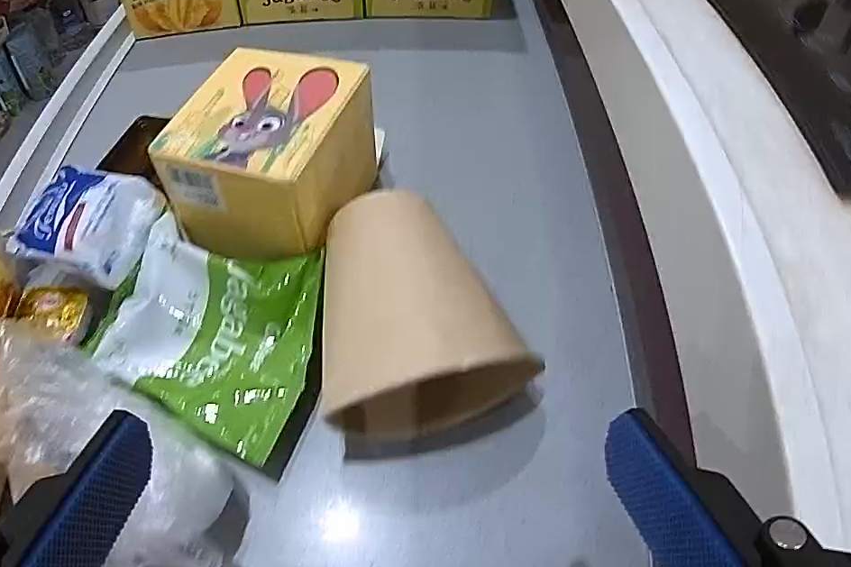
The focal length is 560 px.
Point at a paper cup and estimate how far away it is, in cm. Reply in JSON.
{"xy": [422, 352], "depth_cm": 18.5}
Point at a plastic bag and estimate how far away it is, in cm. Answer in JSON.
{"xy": [212, 336], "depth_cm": 24.0}
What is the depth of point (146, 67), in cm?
40.1
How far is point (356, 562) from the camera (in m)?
0.193
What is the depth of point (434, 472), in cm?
21.3
